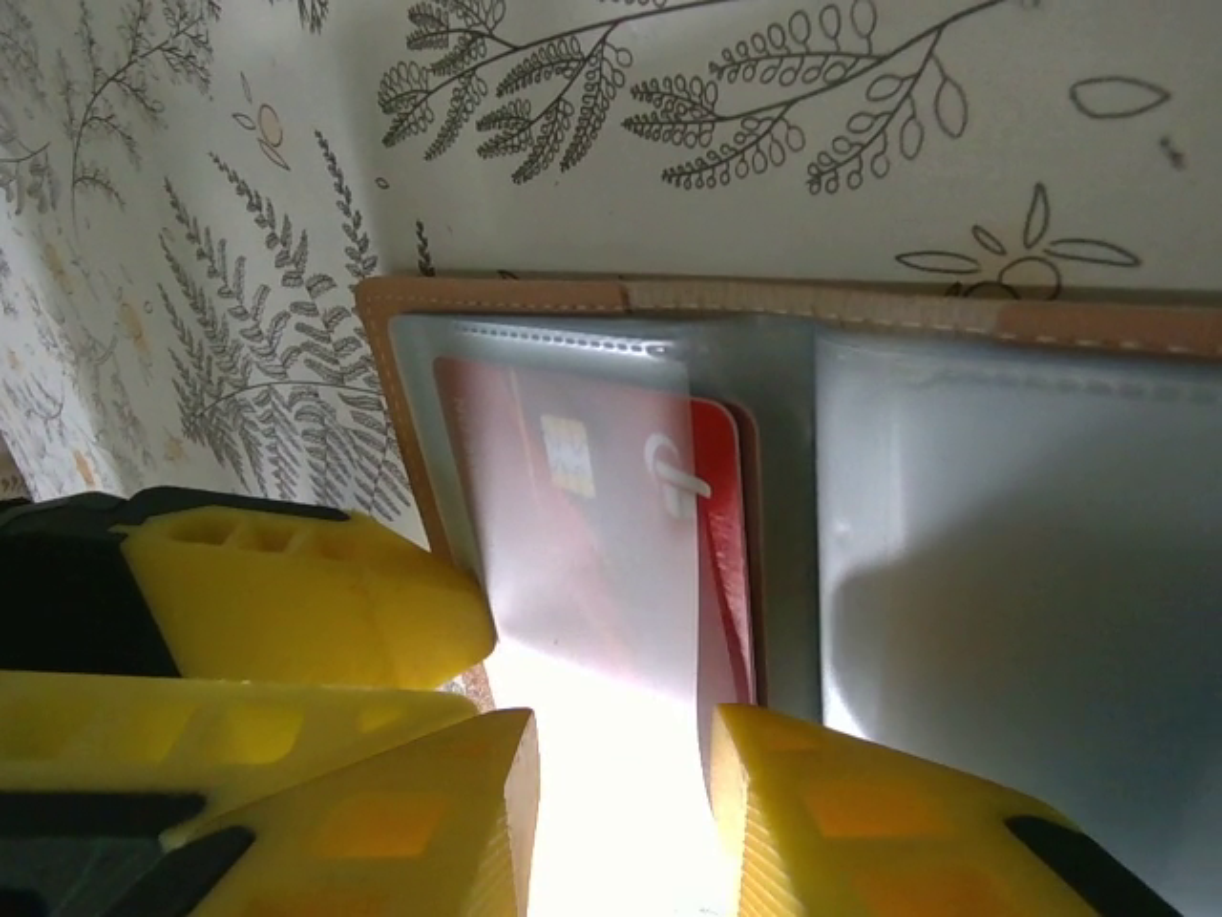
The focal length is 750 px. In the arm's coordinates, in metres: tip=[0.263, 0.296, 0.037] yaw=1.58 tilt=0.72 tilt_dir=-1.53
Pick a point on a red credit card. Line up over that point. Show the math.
Red credit card: pixel (575, 526)
Going straight down, the gripper lands at: (717, 658)
Offset right in the picture ≈ -0.026 m
Offset up in the picture ≈ 0.013 m
Picture right, in the arm's axes = (cos(yaw), sin(yaw)) = (cos(1.58), sin(1.58)) = (-0.009, 1.000)
Picture up, in the arm's axes = (-sin(yaw), cos(yaw)) = (-1.000, -0.009)
Move = offset right × picture right + offset up × picture up = -0.026 × (-0.009, 1.000) + 0.013 × (-1.000, -0.009) = (-0.013, -0.026) m
Goal = tip + move = (0.263, 0.296) + (-0.013, -0.026) = (0.250, 0.270) m
Length of the move = √((-0.013)² + (-0.026)²) = 0.029 m
Already lined up (within 0.02 m)? 0.029 ≥ 0.02, so no
